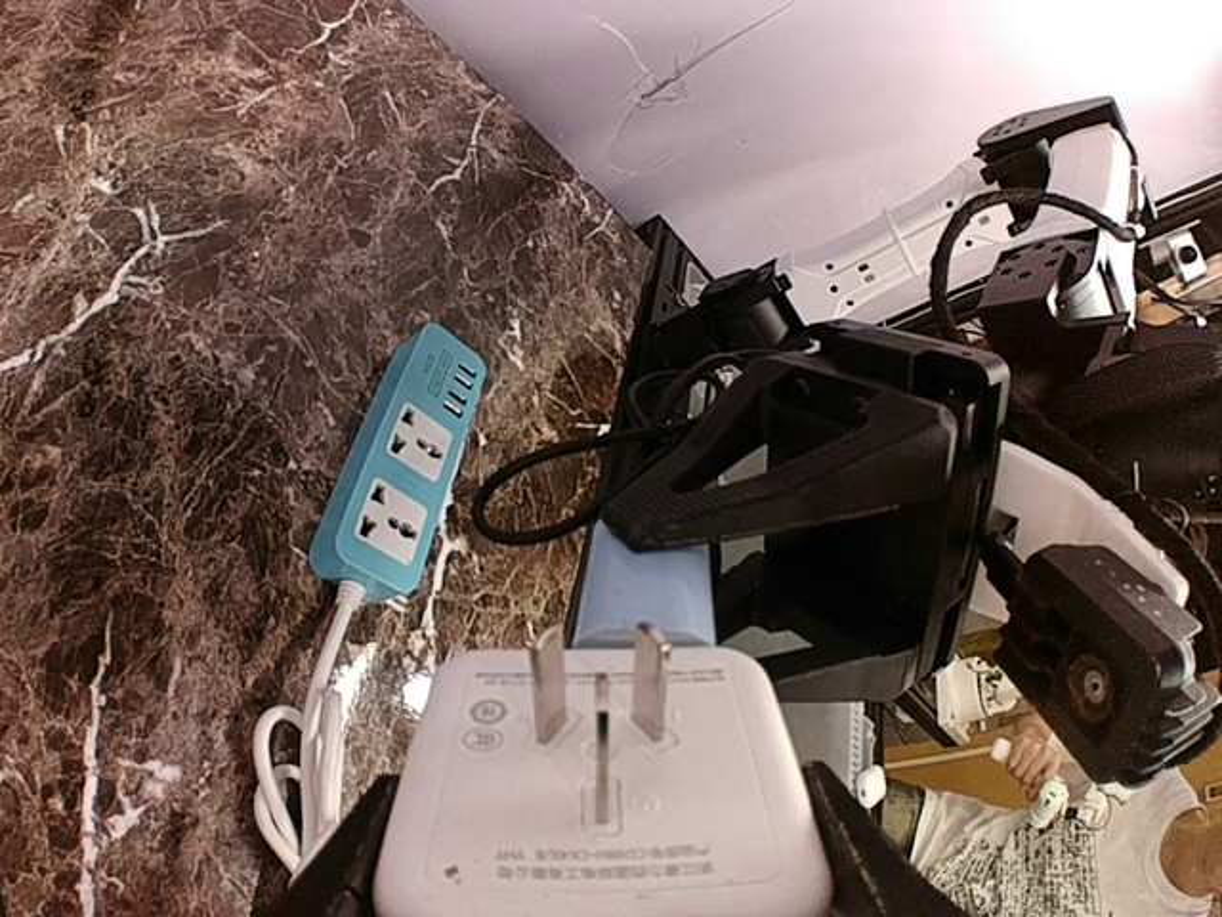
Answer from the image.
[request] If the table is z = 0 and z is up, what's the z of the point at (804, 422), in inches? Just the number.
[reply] 9.5
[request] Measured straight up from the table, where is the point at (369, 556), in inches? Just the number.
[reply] 1.2
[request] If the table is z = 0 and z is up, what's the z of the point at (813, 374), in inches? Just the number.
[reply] 9.8
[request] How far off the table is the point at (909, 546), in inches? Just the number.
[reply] 10.0
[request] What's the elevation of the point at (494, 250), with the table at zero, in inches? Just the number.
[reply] 0.0
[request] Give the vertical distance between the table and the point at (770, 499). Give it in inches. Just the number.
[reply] 9.5
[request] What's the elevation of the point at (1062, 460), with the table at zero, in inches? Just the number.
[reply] 11.9
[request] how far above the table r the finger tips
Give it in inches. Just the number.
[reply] 8.9
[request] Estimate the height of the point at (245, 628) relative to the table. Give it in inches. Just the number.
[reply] 0.0
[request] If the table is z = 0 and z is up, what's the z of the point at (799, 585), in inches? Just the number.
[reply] 8.5
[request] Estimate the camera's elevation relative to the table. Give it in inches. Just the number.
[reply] 11.7
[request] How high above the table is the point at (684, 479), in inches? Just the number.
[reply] 8.7
